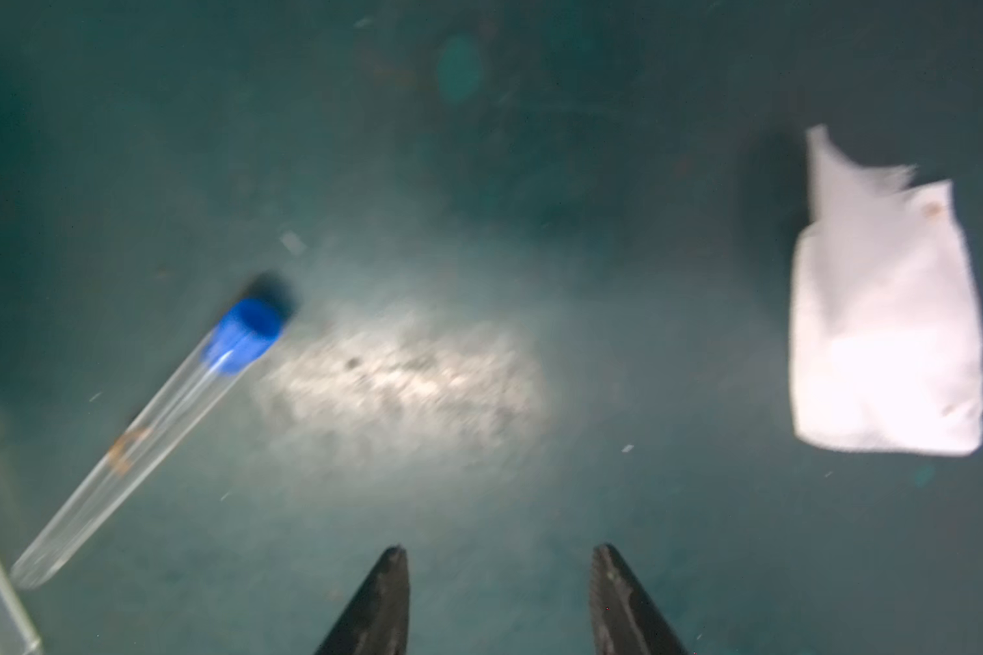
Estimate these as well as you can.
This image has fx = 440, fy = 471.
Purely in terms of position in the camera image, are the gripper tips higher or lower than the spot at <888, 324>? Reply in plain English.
The gripper tips are lower in the camera image.

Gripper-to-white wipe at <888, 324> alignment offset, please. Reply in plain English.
Slide 4.6 inches right and 1.1 inches up.

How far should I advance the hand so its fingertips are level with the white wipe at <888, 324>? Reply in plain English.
Still 2.4 inches.

